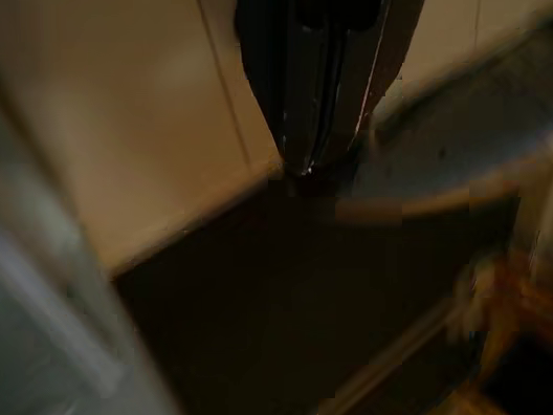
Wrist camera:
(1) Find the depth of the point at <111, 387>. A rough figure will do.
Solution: About 33 cm.
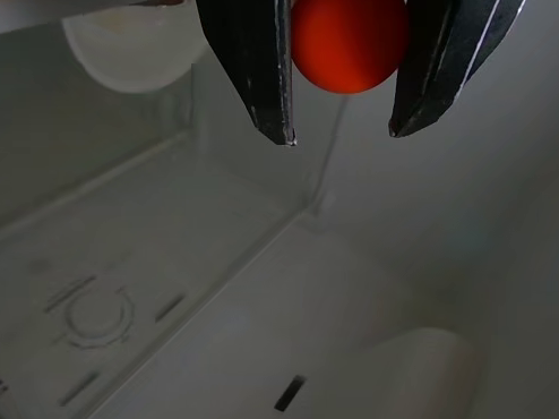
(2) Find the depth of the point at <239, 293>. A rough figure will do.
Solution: About 35 cm.
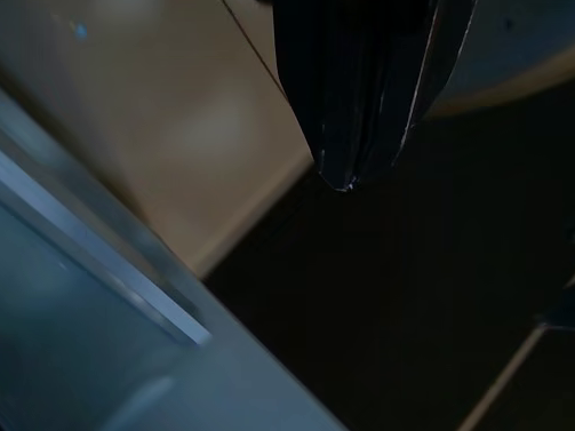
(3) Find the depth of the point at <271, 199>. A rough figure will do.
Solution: About 69 cm.
